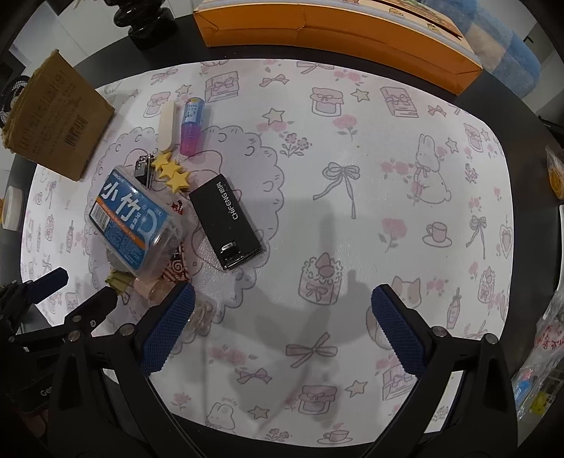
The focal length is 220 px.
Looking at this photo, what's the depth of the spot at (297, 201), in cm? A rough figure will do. I'd say 17 centimeters.
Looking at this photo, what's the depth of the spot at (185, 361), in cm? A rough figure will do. I'd say 15 centimeters.
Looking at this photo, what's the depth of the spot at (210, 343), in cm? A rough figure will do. I'd say 15 centimeters.
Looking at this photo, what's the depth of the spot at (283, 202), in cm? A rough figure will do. I'd say 17 centimeters.
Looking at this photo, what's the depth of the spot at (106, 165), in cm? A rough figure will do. I'd say 18 centimeters.
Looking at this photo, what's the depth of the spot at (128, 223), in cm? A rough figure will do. I'd say 12 centimeters.
